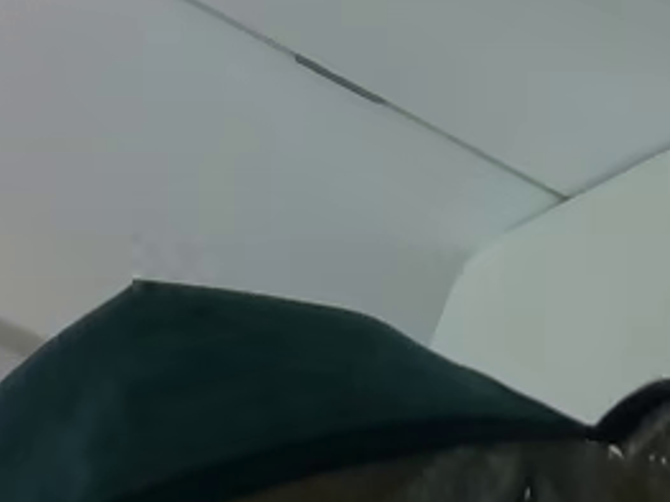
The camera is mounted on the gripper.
The camera is separated from point (57,172) by 884 mm.
Point (546,365) sits 666 mm from the camera.
Looking through the camera, point (584,355) is about 633 mm away.
